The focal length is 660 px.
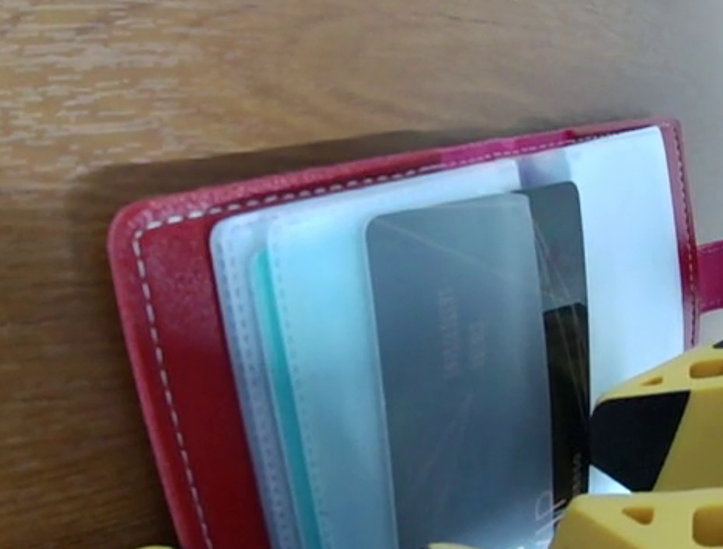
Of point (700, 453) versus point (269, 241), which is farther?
point (700, 453)

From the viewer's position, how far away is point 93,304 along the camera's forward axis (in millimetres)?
82

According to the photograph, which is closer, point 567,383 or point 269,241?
point 269,241

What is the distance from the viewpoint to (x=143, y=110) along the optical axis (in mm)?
84

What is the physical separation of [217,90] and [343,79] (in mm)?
22

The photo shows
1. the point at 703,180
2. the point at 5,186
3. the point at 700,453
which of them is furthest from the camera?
the point at 703,180

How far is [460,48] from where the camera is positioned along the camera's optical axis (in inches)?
4.66

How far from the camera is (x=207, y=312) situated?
83 mm

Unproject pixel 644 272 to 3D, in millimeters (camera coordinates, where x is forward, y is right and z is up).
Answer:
(144, 67, 0)

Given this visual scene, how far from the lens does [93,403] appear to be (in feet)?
0.270

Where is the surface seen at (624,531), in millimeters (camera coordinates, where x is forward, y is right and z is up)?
(87, 40, -39)

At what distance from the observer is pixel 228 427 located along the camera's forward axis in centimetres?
8.5

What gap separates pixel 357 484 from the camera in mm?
97

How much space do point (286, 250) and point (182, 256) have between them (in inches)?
0.56

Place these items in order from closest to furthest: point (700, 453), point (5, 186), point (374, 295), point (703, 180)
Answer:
point (5, 186) < point (374, 295) < point (700, 453) < point (703, 180)

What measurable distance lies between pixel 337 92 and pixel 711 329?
0.515 feet

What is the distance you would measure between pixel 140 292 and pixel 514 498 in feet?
0.265

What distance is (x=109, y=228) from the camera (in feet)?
0.270

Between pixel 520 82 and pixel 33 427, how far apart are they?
110 millimetres

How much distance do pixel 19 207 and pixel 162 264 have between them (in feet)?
0.067

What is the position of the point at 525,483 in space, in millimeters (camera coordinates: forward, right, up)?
(120, 32, -41)

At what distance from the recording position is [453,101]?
118 millimetres

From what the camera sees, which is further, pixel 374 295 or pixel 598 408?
pixel 598 408
